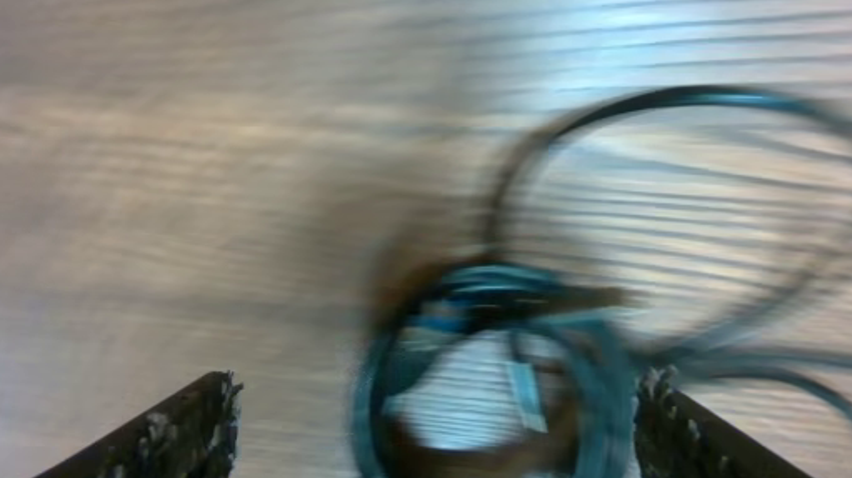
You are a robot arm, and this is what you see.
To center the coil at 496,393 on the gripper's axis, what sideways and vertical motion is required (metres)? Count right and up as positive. 0.020, -0.077
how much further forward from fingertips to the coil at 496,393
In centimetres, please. 8.2
